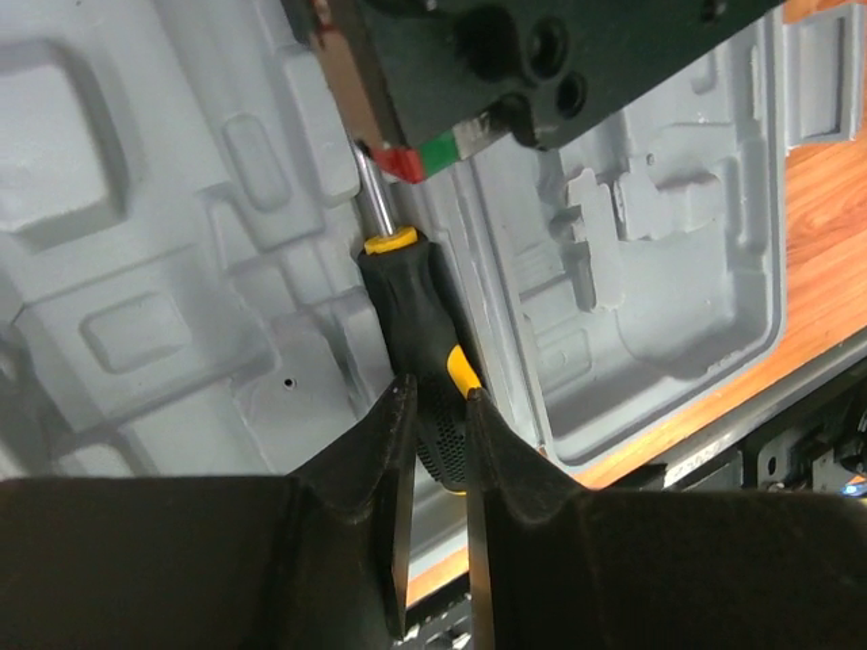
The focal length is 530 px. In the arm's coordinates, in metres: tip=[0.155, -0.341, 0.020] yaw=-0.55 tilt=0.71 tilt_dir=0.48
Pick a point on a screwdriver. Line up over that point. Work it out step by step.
Screwdriver: pixel (420, 332)
Where the gripper would land: (439, 395)
Gap right in the image ≈ -0.007 m
Gap up in the image ≈ 0.021 m
Image right, in the arm's axes = (cos(yaw), sin(yaw)) = (cos(-0.55), sin(-0.55)) = (0.853, -0.523)
Image up, in the arm's axes = (-sin(yaw), cos(yaw)) = (0.523, 0.853)
Move = gap right * image right + gap up * image up = -0.007 * (0.853, -0.523) + 0.021 * (0.523, 0.853) = (0.005, 0.022) m
Goal = tip + move = (0.155, -0.341) + (0.005, 0.022) = (0.160, -0.319) m
Length of the move = sqrt(0.005^2 + 0.022^2) = 0.023 m
Lined up before the move (within 0.02 m)? 0.023 >= 0.02, so no
